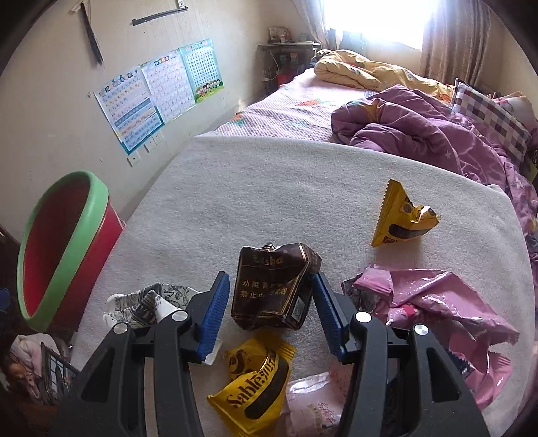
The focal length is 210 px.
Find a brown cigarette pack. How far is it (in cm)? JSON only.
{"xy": [274, 287], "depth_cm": 11.2}
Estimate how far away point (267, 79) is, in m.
2.147
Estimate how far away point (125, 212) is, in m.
1.319
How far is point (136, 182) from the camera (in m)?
1.323
